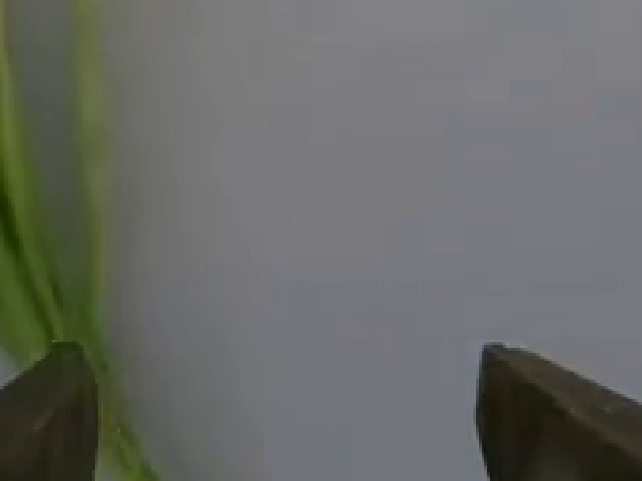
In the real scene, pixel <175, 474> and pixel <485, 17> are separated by 13.2 centimetres, point to point.
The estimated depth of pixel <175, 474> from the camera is 20.8 centimetres.
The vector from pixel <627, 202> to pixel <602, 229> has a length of 0.9 centimetres.
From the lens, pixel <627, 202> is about 22.7 centimetres away.
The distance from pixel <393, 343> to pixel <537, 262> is 4.1 centimetres.
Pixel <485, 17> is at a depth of 21.7 centimetres.
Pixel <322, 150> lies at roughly 21.0 centimetres from the camera.
